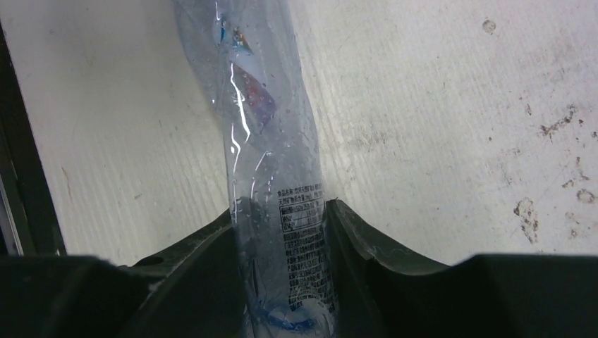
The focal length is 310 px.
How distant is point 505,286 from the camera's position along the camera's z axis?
0.031 m

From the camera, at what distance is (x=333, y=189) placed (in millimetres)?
153

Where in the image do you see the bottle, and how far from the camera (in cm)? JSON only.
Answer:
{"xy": [271, 141], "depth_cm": 12.1}

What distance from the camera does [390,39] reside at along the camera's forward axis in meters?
0.156

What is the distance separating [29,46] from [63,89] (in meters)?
0.029

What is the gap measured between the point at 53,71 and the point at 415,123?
18.6 centimetres

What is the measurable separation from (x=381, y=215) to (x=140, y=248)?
0.122 metres

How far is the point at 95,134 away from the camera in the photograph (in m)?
0.154

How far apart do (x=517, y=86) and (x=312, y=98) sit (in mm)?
105

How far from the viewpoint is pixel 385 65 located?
0.509ft

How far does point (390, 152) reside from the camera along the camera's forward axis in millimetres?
154

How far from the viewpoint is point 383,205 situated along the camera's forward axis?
153mm

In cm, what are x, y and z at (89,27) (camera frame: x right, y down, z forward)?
(-10.6, -7.3, 15.5)

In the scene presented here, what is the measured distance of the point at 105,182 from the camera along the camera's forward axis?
15.3 cm

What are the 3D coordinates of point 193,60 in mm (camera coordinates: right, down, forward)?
(-52, -55, 155)
